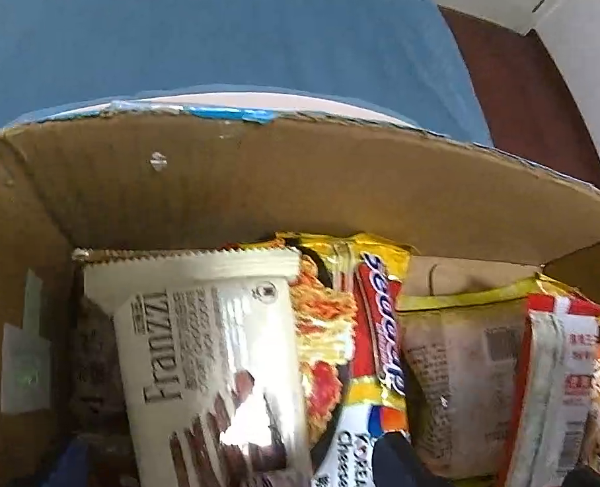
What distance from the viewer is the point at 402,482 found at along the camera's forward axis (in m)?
0.087

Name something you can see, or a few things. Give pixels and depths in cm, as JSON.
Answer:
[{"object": "blue sheet", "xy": [198, 7], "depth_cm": 69.3}]

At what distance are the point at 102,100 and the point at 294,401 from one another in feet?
2.087

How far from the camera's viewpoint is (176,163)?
0.124 meters

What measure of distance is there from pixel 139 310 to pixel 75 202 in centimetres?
5.0

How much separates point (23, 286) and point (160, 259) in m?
0.052

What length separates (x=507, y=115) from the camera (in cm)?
148.4

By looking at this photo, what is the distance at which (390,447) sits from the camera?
3.86 inches

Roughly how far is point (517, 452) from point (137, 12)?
2.831ft

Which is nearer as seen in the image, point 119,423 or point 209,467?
point 209,467

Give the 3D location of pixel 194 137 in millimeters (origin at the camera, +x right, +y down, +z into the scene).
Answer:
(-30, -32, 115)

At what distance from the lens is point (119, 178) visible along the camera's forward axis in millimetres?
126

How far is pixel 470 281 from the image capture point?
24.7 cm

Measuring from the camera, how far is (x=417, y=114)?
0.706 m

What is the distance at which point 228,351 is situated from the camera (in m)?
0.129

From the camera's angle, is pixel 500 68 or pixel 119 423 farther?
pixel 500 68

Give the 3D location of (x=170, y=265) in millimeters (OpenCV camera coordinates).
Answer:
(-45, 7, 137)
